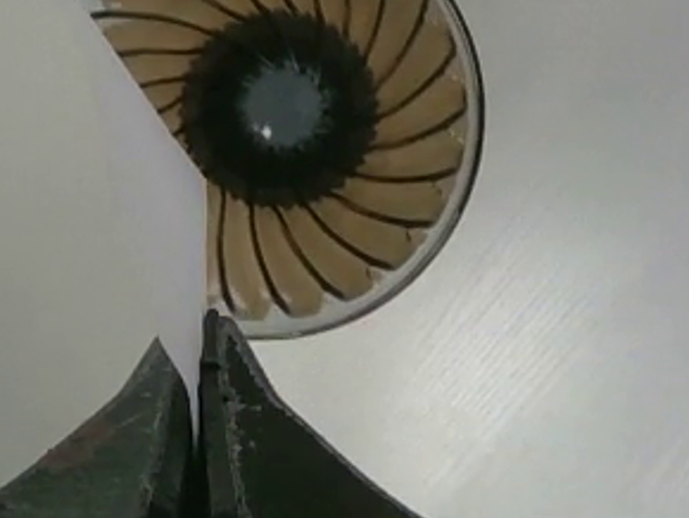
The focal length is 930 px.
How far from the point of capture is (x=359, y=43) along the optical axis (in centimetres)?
27.2

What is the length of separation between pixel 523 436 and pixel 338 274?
0.211 m

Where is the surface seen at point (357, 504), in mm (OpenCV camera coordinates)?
(1, 20, 79)

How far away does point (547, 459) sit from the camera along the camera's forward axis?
1.459 ft

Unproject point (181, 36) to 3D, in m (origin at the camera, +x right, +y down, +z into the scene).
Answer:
(-0.049, -0.067, 0.274)

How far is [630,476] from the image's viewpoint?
17.51 inches

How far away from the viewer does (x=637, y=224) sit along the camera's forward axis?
1.388 feet

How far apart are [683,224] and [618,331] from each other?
0.054 meters

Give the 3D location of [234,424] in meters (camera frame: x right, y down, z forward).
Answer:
(-0.012, 0.017, 0.097)

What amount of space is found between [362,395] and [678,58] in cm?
20.2

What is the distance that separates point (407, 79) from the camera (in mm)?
264

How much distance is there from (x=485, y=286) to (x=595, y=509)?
0.115 metres

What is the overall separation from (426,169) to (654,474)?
0.820ft

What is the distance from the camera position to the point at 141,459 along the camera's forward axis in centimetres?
8.7

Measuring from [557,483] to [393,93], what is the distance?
0.809 feet

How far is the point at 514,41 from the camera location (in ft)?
1.343

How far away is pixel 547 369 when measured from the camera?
43.7 cm

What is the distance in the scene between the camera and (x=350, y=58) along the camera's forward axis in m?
0.275
